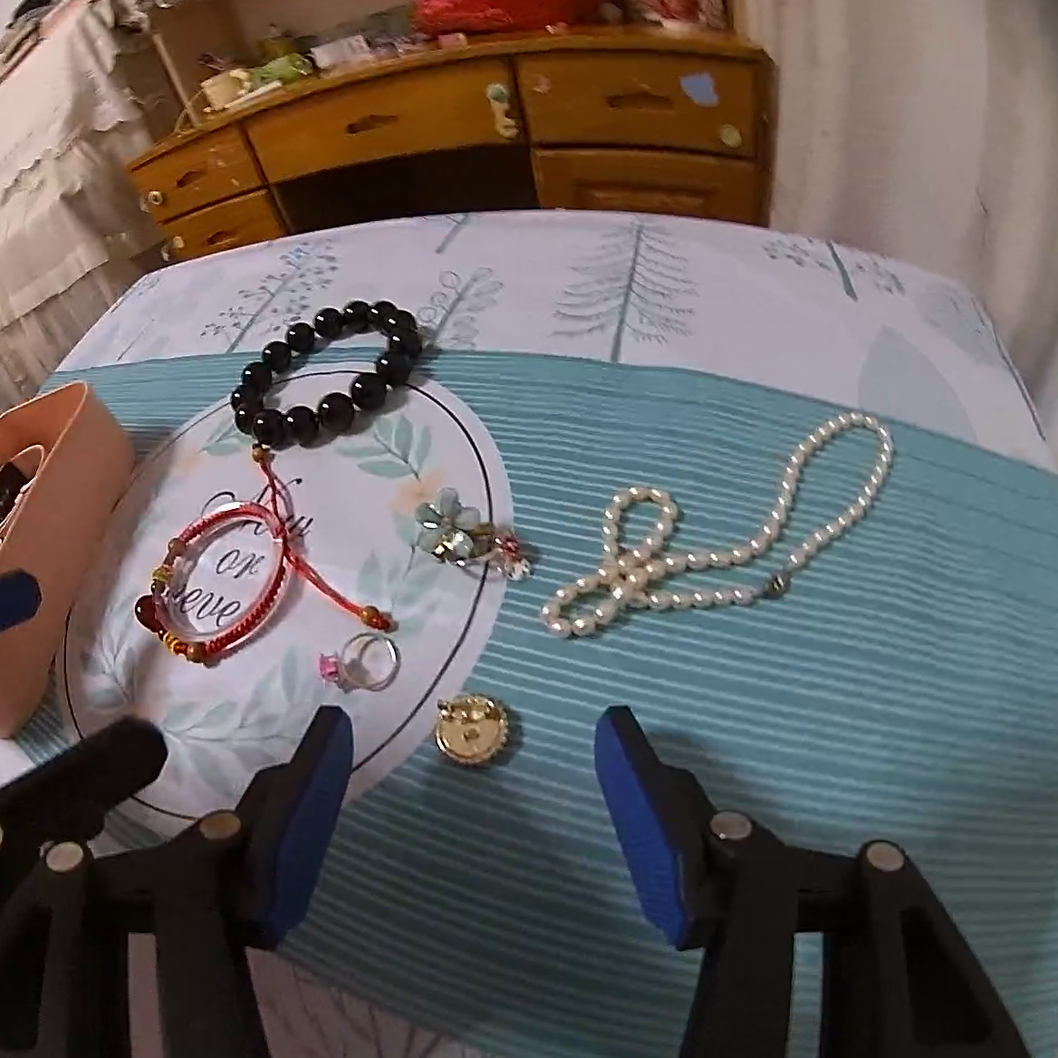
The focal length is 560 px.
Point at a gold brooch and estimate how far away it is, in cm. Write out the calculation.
Position in the image: (473, 727)
Edge pixels: (435, 730), (508, 730)
Size in pixels = 508 - 435 = 73 px
Actual size ≈ 1.9 cm
Depth = focal length · actual size / size in pixels = 560 · 1.9 / 73 = 14.6 cm
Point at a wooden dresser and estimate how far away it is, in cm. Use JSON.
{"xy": [609, 119], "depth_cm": 56.6}
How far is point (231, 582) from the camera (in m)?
0.188
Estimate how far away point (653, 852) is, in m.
0.077
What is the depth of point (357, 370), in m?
0.234
